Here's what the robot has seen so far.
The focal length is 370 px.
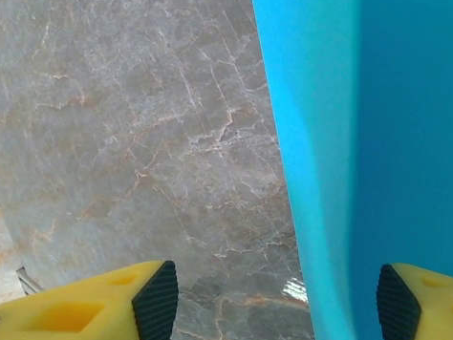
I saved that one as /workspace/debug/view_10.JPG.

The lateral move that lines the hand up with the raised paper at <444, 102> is 49 mm to the right.
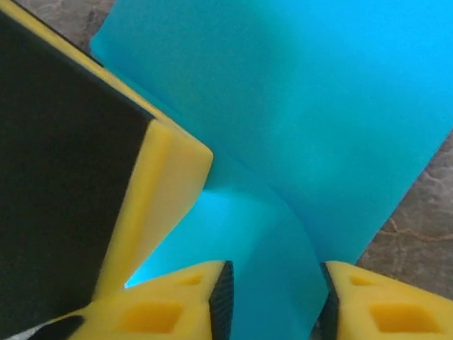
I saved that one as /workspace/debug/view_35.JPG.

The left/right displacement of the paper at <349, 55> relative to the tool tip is 17 mm to the right.
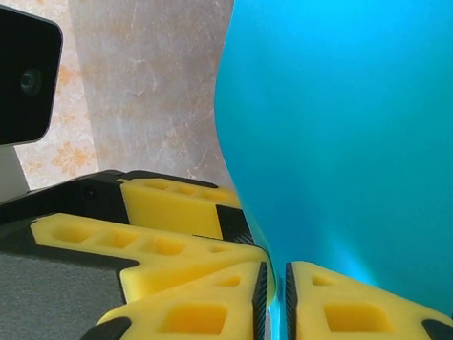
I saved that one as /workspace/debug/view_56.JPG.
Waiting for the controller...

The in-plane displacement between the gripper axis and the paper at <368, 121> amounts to 20 mm to the right and 39 mm up.
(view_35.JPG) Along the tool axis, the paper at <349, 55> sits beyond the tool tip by 21 mm.
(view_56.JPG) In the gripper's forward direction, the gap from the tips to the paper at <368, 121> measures 8 mm.
